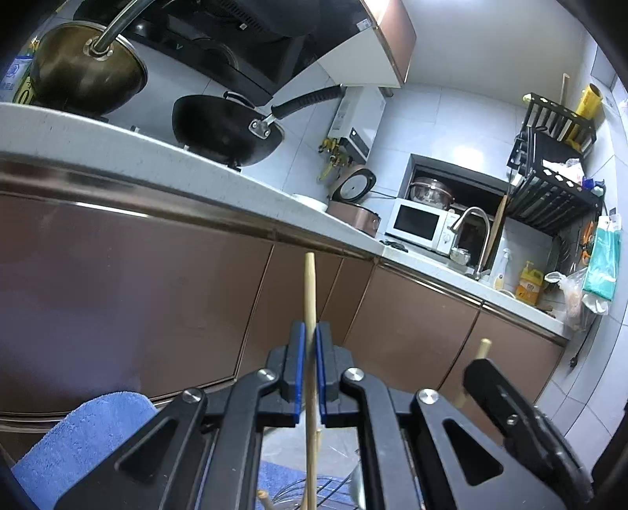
<question>Estimate the camera's range to point (428, 224). Give it in centimetres.</question>
<answer>127.9</answer>
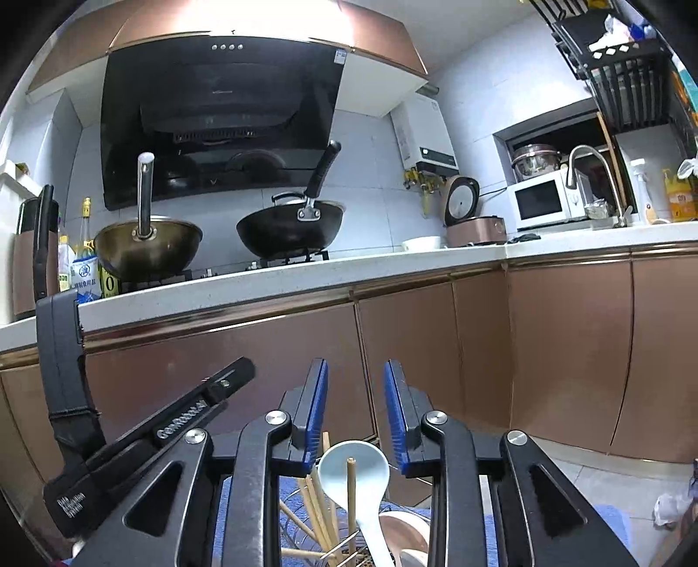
<question>Estimate the camera's range to point (549, 408). Give it in centimetres.</question>
<answer>69.8</answer>
